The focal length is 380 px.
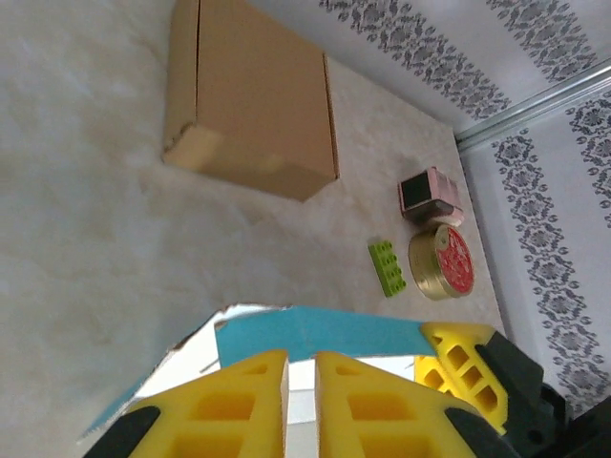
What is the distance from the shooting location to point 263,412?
63 mm

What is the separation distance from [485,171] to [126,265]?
0.727 meters

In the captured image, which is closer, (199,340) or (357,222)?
(199,340)

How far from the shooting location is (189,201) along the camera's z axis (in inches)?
11.81

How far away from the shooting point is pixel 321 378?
76 millimetres

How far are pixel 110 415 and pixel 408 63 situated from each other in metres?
0.584

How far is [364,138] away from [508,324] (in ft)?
1.510

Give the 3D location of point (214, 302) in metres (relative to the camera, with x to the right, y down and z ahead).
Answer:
(-0.065, 0.054, 0.289)

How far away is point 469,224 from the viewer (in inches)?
25.75

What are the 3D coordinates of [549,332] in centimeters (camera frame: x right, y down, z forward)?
(43.2, 17.3, 64.1)

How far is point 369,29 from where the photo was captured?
50.6 centimetres

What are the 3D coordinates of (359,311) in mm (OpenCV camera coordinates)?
(64, 84, 397)

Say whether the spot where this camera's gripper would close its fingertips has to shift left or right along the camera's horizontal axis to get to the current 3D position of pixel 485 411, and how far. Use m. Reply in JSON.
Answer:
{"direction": "right", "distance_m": 0.090}

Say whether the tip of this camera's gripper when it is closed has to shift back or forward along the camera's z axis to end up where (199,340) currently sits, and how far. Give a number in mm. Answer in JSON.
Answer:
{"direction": "forward", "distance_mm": 73}

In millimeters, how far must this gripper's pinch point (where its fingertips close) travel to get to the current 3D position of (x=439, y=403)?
37

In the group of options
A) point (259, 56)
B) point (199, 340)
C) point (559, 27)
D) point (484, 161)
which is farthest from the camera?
point (484, 161)

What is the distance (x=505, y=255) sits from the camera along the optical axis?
71.2cm

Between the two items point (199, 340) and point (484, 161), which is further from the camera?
point (484, 161)

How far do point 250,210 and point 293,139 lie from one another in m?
0.073

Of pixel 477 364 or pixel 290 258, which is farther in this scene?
pixel 290 258

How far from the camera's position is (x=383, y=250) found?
1.436 ft

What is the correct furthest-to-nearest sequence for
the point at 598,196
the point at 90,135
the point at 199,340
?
1. the point at 598,196
2. the point at 90,135
3. the point at 199,340

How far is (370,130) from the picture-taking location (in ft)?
1.716

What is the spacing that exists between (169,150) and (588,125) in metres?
0.706

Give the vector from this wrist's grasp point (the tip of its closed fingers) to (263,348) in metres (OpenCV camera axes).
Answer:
(-0.015, 0.013, 0.058)

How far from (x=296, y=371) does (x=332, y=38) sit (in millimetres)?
435

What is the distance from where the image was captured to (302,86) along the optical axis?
0.359 meters
